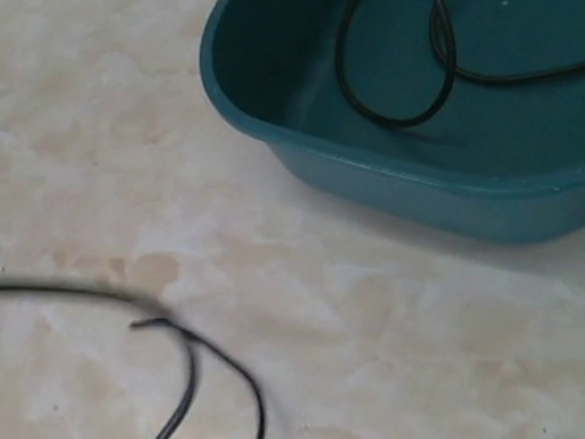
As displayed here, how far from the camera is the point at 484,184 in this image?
7.08 inches

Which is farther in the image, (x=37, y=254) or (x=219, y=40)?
(x=37, y=254)

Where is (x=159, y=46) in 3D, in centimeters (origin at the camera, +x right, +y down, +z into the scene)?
(-7.4, -9.6, 35.0)

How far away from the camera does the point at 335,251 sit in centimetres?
25.9

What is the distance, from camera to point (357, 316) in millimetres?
244

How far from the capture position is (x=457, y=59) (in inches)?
10.99

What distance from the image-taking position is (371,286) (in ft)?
0.811

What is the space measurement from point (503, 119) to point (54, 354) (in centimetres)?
22.0

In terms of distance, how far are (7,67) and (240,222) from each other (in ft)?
0.709

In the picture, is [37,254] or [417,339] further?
[37,254]

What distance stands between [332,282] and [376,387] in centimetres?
4.6

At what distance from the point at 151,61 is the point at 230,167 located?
95mm

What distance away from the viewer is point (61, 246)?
308 millimetres

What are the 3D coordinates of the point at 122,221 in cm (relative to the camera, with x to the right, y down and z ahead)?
(-8.4, 0.1, 30.2)

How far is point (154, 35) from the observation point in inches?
13.99

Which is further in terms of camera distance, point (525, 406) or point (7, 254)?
point (7, 254)

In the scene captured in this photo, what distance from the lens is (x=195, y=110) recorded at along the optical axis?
319 millimetres

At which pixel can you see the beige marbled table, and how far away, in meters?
[8,95], 0.376 meters
